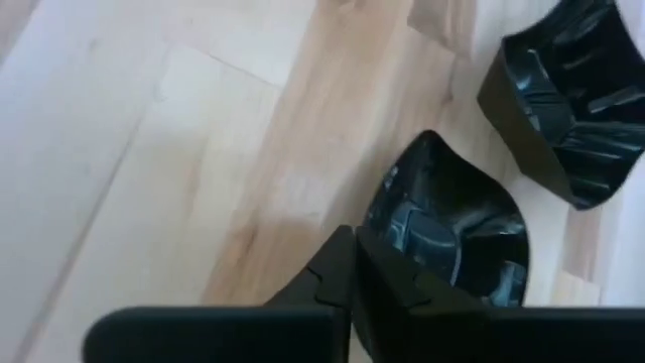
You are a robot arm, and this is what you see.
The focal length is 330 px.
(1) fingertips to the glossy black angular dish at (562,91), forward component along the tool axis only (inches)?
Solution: 2.3 inches
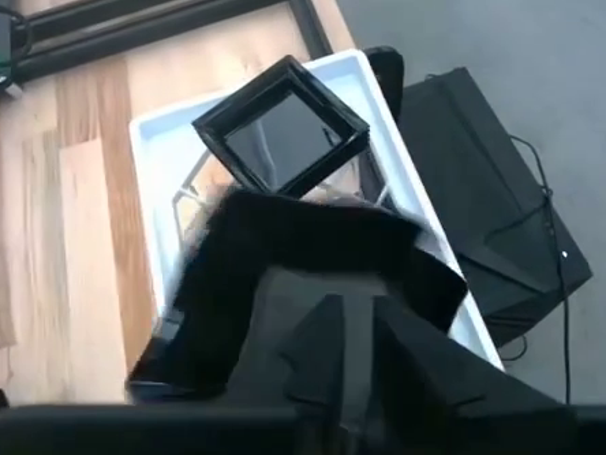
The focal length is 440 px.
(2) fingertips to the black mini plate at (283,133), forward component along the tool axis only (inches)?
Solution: 5.2 inches
